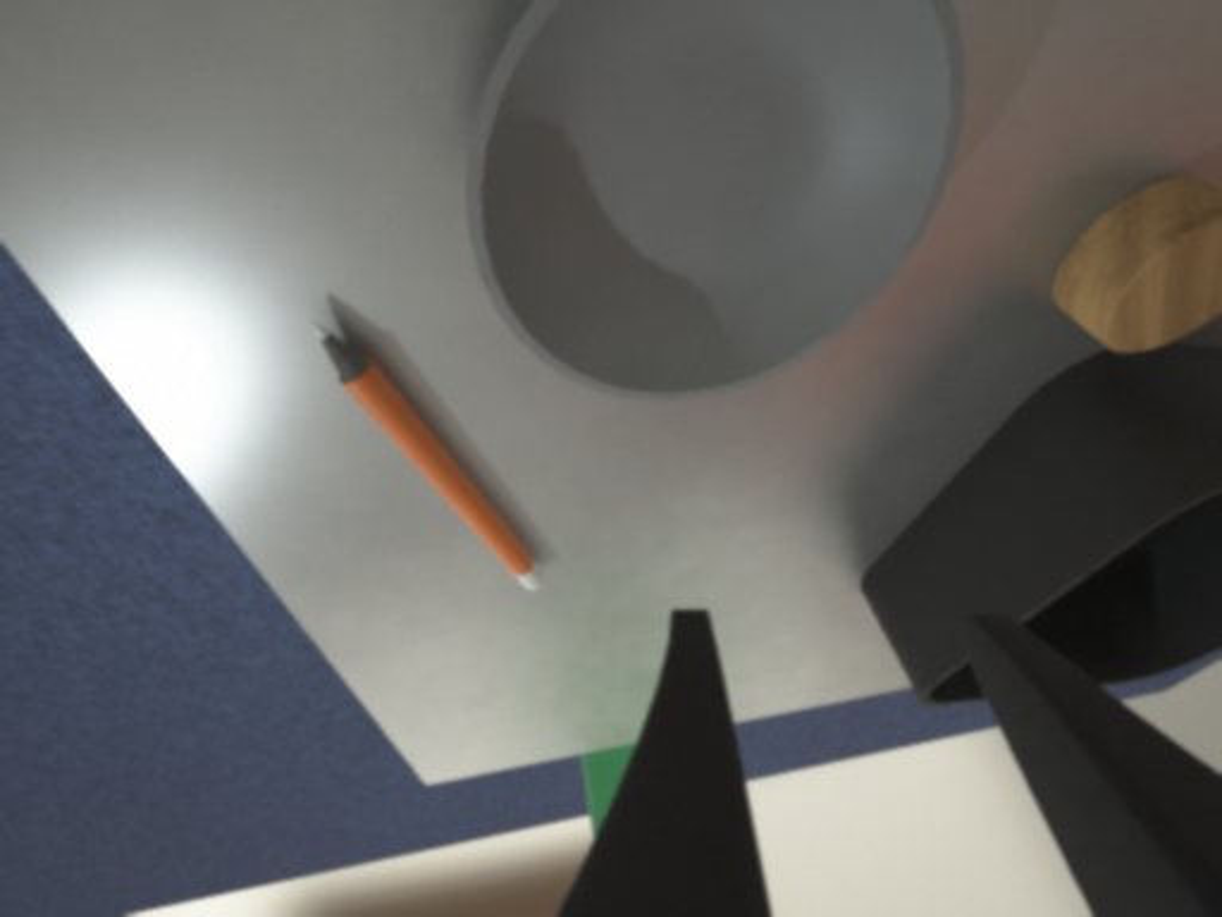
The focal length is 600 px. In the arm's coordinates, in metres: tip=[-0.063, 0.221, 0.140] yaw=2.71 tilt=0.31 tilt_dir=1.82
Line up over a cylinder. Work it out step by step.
Cylinder: pixel (1146, 266)
Going straight down, the gripper lands at: (677, 295)
Error right in the picture ≈ 0.134 m
Error up in the picture ≈ 0.006 m
Picture right, in the arm's axes = (cos(yaw), sin(yaw)) = (cos(2.71), sin(2.71)) = (-0.908, 0.418)
Picture up, in the arm's axes = (-sin(yaw), cos(yaw)) = (-0.418, -0.908)
Move = error right × picture right + error up × picture up = 0.134 × (-0.908, 0.418) + 0.006 × (-0.418, -0.908) = (-0.124, 0.051) m
New position = tip + move = (-0.063, 0.221) + (-0.124, 0.051) = (-0.187, 0.272) m
Length of the move = √((-0.124)² + 0.051²) = 0.134 m
Lined up before moving (within 0.02 m)? 0.134 ≥ 0.02, so no
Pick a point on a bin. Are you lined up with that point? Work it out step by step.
Bin: pixel (1065, 521)
Going straight down, the gripper lands at: (677, 295)
Error right in the picture ≈ 0.151 m
Error up in the picture ≈ -0.088 m
Picture right, in the arm's axes = (cos(yaw), sin(yaw)) = (cos(2.71), sin(2.71)) = (-0.908, 0.418)
Picture up, in the arm's axes = (-sin(yaw), cos(yaw)) = (-0.418, -0.908)
Move = error right × picture right + error up × picture up = 0.151 × (-0.908, 0.418) + (-0.088) × (-0.418, -0.908) = (-0.100, 0.143) m
New position = tip + move = (-0.063, 0.221) + (-0.100, 0.143) = (-0.163, 0.364) m
Length of the move = √((-0.100)² + 0.143²) = 0.174 m
Lined up (within 0.02 m)? 0.174 ≥ 0.02, so no
